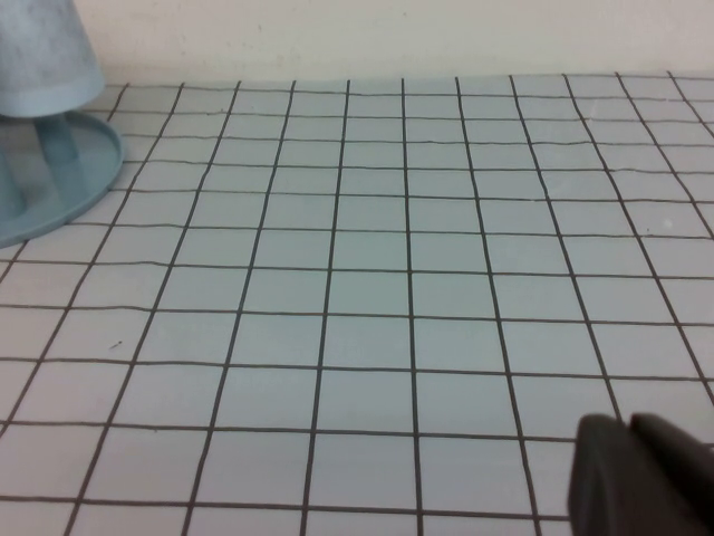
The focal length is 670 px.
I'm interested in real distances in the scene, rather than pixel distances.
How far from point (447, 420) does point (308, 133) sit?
26.4 centimetres

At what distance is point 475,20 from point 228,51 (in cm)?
19.5

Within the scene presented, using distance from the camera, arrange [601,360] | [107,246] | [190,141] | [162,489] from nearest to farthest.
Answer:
[162,489]
[601,360]
[107,246]
[190,141]

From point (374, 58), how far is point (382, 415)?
0.338m

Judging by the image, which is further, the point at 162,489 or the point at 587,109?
the point at 587,109

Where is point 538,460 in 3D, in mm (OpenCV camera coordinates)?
(82, 79, 292)

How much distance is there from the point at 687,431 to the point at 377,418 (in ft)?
0.456

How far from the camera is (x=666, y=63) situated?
56.6 cm

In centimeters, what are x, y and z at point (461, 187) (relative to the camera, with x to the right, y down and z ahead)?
(7.5, -5.9, 44.7)

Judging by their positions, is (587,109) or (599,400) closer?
(599,400)

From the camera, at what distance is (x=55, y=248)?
390mm

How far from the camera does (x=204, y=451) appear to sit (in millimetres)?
292

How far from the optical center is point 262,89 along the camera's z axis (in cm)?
54.1

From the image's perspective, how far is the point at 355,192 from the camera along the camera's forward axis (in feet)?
1.441

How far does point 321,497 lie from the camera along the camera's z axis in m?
0.277

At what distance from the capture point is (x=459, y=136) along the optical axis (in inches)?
19.42

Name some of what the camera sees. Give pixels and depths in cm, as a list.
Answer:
- stand (78, 180): 43.3 cm

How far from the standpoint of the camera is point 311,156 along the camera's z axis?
1.544 ft
